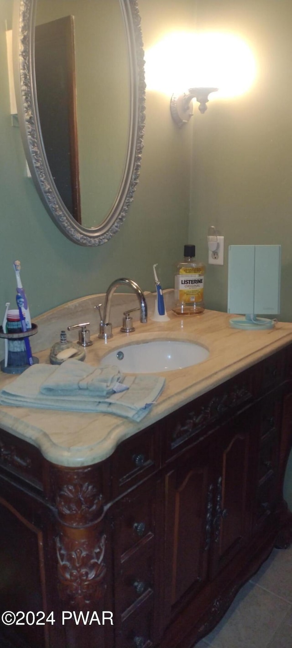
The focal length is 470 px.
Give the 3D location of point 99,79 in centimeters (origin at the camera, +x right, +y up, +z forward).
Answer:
(-13, 67, 130)

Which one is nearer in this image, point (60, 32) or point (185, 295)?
point (60, 32)

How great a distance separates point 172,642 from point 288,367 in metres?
0.82

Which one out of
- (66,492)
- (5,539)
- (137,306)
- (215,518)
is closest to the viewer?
(66,492)

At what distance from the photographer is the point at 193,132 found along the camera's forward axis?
1.73 m

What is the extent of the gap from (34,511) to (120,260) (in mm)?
834

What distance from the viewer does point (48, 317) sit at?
1253 millimetres

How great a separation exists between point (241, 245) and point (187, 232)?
0.37 metres

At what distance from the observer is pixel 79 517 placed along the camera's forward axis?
0.79 metres

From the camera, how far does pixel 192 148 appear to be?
5.71 ft

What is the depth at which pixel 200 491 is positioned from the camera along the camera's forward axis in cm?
118

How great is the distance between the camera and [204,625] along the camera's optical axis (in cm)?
129

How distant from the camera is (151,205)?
1.61 metres

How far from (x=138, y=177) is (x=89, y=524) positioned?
107 cm

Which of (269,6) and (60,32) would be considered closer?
(60,32)

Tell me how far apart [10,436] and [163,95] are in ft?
4.01

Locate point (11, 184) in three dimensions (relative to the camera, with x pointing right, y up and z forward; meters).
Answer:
(-0.32, 0.33, 1.13)

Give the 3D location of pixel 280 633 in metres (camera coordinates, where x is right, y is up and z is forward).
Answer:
(0.38, -0.89, 1.35)

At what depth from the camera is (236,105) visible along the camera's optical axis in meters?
1.60

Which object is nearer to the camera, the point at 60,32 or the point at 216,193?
the point at 60,32

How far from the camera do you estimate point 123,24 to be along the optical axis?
1357mm

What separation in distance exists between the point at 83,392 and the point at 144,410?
4.9 inches

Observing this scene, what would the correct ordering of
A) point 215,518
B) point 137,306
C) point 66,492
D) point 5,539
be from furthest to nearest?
point 137,306, point 215,518, point 5,539, point 66,492
